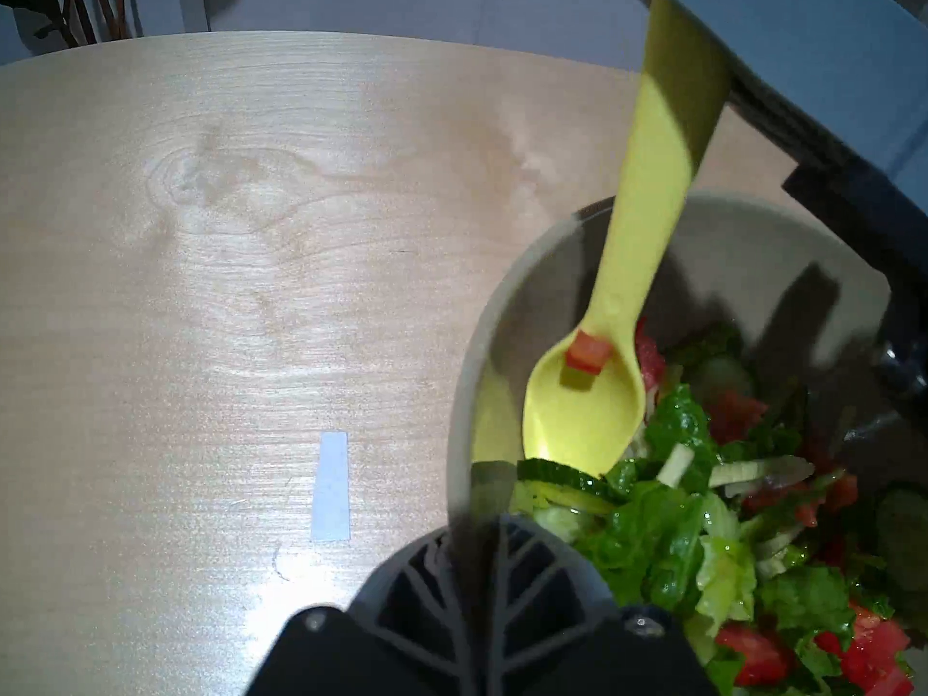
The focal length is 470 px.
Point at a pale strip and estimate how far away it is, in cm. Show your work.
Position in the image: (331, 486)
Edges: (328, 432), (330, 543)
Size in pixels = sqrt((330 - 328)^2 + (543 - 432)^2) = 111 px
Actual size ≈ 4.2 cm
Depth = focal length * actual size / size in pixels = 470 * 4.2 / 111 = 17.8 cm
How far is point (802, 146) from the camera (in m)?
0.084
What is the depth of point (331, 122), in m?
0.265
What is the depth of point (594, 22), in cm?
101.8
